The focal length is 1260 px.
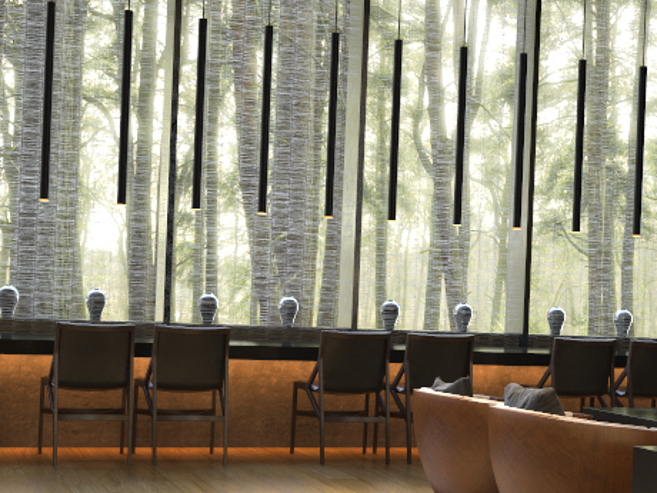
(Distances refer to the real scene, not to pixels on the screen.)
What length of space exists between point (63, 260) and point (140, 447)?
14.3m

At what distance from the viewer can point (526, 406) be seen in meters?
5.08

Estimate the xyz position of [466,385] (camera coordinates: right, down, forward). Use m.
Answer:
(0.64, 0.64, 5.83)

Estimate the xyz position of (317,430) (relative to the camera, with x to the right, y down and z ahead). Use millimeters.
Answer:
(-73, 1261, 8588)

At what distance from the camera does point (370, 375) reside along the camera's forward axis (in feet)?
26.0

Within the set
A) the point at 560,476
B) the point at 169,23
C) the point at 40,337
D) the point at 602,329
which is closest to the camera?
the point at 560,476

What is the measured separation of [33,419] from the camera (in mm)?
8007

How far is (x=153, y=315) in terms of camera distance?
9.54 meters

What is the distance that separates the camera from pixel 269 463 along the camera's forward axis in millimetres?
7663

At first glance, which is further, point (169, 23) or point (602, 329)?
point (602, 329)

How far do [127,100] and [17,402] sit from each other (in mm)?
2063

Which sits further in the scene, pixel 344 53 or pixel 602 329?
pixel 602 329

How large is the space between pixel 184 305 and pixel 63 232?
2.50 meters

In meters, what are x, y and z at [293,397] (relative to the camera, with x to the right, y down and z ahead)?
(-0.23, 0.99, 8.20)

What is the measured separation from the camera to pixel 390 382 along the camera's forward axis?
8.41m

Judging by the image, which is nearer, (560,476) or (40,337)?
(560,476)

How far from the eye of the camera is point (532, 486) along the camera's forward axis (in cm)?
499

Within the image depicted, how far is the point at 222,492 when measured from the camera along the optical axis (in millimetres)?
6475

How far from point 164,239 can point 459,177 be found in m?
2.28

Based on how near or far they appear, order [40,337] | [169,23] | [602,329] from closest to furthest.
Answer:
[40,337], [169,23], [602,329]

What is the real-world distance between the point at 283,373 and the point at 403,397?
0.89 m

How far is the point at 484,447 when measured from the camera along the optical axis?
570 cm

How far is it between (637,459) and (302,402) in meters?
4.19
